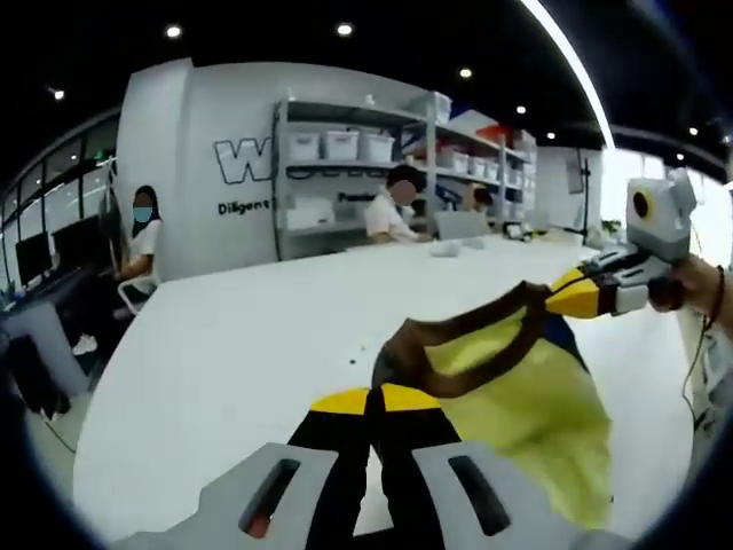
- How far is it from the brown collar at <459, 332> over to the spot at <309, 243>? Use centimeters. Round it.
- 230 centimetres
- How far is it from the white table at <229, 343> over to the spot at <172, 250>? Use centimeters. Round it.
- 213 centimetres
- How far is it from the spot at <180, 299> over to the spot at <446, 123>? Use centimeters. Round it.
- 305 centimetres
